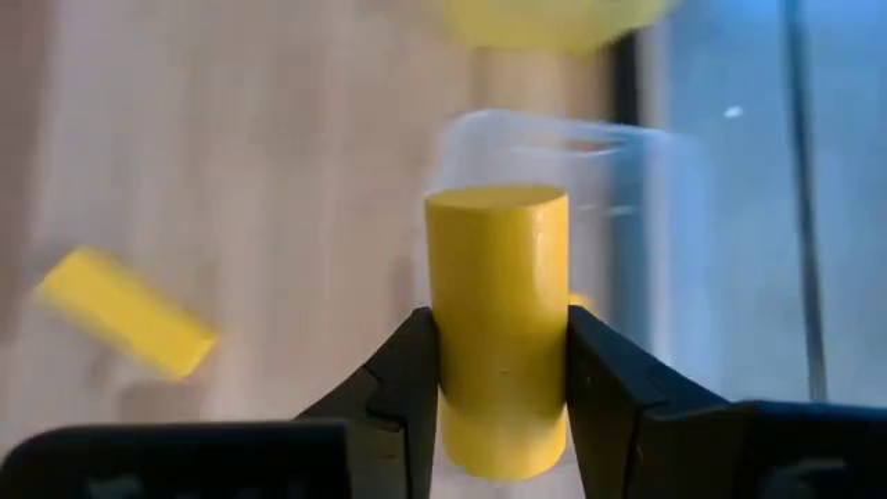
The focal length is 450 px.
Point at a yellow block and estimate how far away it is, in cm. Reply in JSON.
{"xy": [496, 226], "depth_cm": 8.1}
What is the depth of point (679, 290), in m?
0.31
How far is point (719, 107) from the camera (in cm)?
34.1
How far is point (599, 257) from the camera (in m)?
0.30
